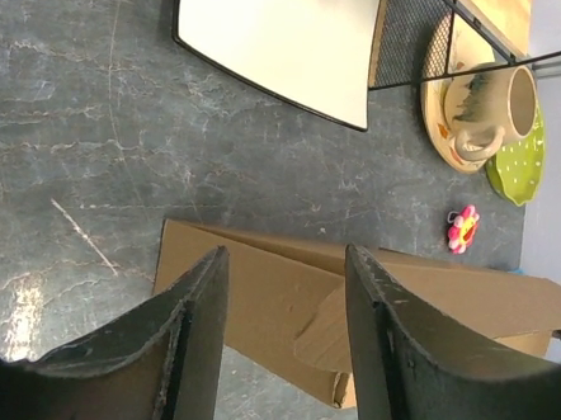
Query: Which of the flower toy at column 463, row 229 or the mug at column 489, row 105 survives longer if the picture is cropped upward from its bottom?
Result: the mug
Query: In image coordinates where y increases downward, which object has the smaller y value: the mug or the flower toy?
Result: the mug
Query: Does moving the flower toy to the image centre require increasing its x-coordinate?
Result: no
